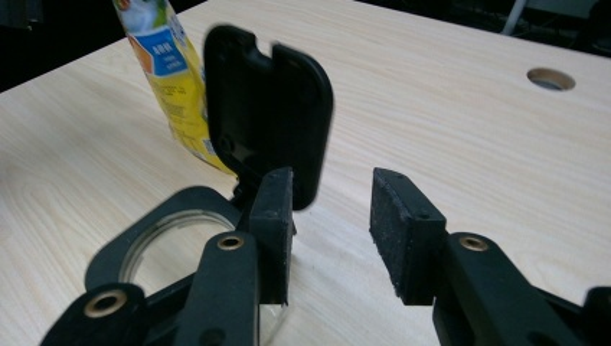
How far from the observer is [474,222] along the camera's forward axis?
0.807ft

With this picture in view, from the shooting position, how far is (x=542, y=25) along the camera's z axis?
153.8cm

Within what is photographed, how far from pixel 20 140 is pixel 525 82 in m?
0.569

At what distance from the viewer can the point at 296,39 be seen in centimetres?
45.5

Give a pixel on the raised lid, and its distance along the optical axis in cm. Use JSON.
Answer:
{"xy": [270, 108], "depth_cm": 13.2}

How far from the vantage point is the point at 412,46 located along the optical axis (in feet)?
1.408

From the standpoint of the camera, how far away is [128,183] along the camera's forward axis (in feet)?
0.943

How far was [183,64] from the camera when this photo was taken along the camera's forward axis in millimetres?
201

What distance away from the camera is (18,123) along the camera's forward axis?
0.355 meters

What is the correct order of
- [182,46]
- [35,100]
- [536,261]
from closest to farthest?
[182,46] → [536,261] → [35,100]

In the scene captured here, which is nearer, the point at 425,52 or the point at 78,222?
the point at 78,222

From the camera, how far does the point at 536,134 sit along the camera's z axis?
1.007 feet

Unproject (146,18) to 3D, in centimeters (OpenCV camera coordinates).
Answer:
(-9.4, -9.2, 18.4)

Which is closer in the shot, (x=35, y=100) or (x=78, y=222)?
(x=78, y=222)

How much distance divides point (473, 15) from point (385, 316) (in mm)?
2056

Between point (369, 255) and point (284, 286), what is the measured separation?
0.165 metres

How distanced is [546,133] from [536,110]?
3.7cm

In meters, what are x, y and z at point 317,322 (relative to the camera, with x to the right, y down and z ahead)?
(0.008, 0.097, 0.203)
